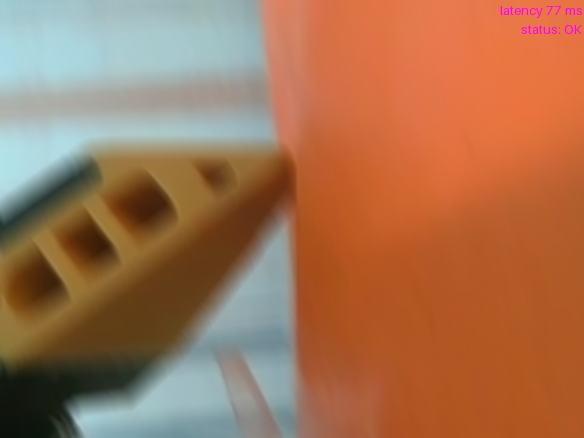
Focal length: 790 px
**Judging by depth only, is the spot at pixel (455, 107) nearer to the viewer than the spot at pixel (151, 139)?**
yes

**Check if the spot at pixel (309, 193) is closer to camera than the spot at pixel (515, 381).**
no

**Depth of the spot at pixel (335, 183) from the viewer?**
around 11.7 centimeters

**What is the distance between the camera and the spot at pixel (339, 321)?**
around 11.7 centimeters

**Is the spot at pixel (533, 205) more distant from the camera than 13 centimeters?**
no

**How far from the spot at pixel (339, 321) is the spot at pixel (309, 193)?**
around 2.5 centimeters

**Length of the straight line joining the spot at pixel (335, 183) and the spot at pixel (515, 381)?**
around 5.4 centimeters

